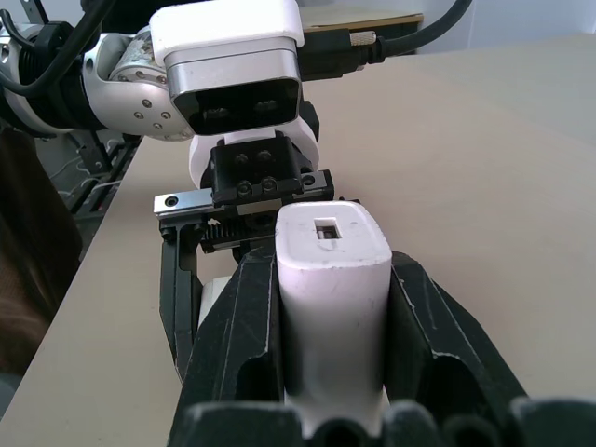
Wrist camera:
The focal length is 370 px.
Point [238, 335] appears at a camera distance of 5.9 centimetres.
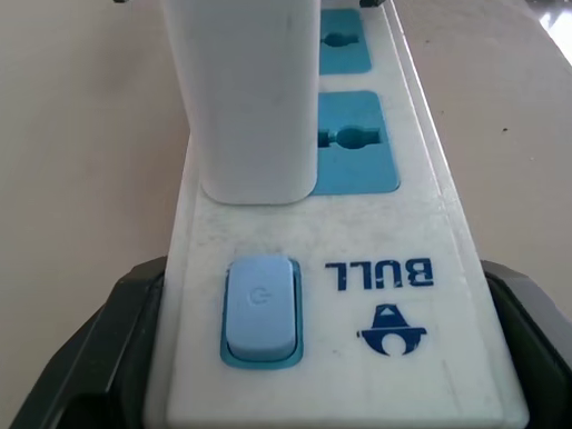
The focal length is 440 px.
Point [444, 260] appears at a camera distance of 7.7 centimetres.
